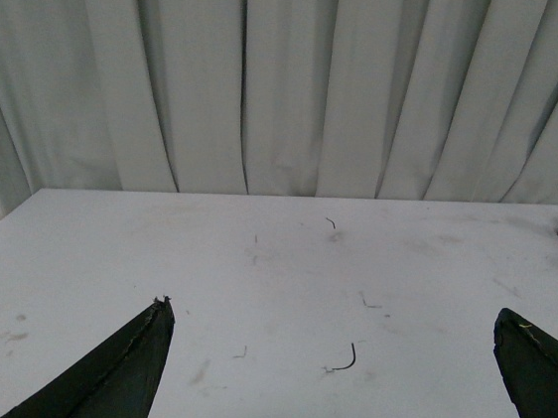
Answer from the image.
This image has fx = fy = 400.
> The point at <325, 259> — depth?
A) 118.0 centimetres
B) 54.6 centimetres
B)
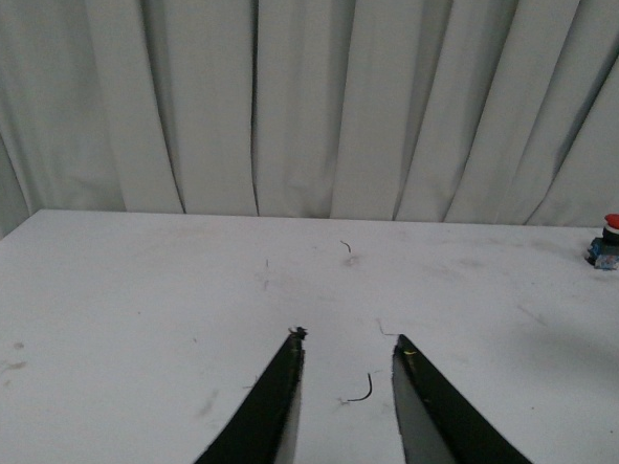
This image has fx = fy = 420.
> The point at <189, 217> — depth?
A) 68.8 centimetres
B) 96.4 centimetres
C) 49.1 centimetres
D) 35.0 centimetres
A)
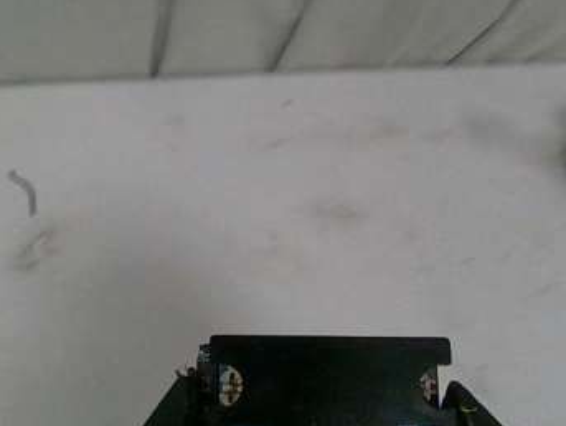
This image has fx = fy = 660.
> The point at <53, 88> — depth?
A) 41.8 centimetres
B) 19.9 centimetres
A)
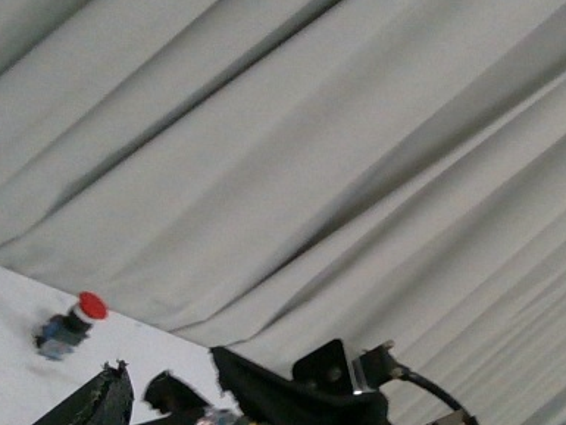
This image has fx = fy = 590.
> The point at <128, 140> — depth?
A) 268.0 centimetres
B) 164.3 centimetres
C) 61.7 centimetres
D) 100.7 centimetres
C)
